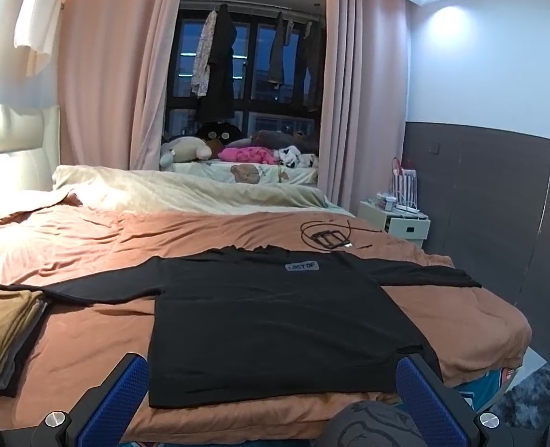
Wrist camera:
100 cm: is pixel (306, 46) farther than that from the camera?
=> yes
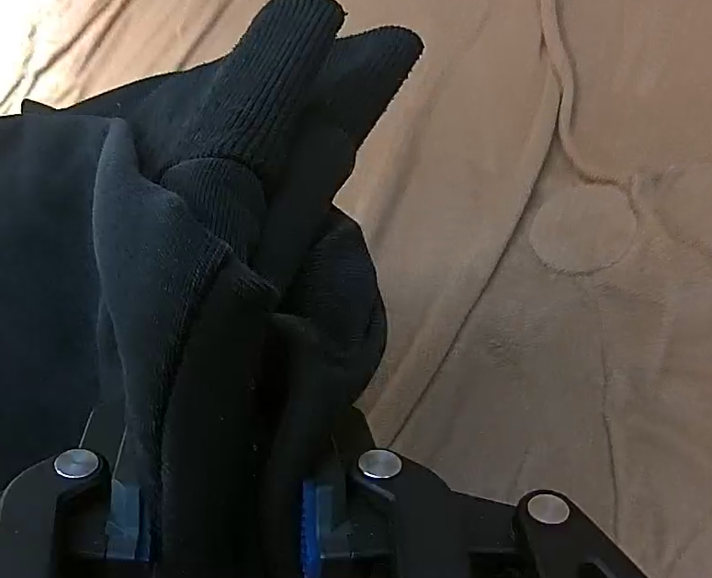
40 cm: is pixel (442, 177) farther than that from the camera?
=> no
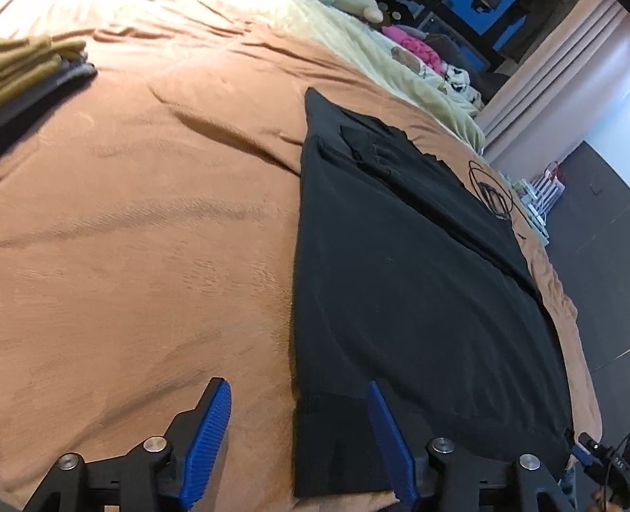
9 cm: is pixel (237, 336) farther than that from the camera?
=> yes
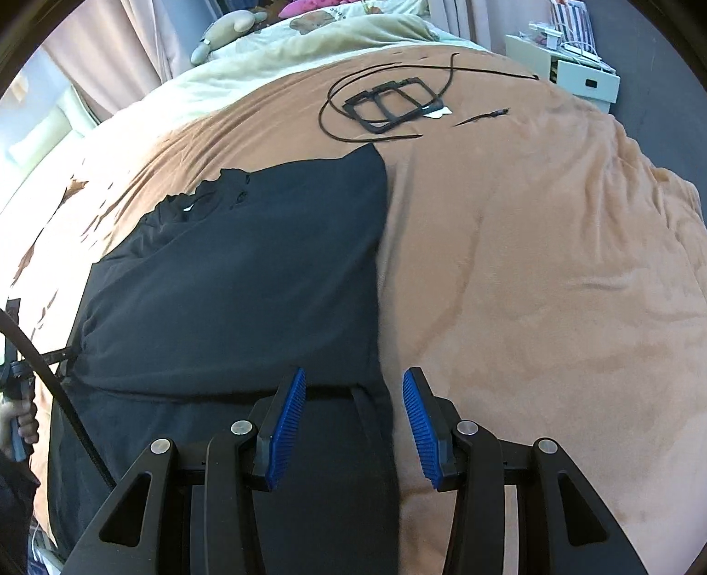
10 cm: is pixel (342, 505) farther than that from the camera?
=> yes
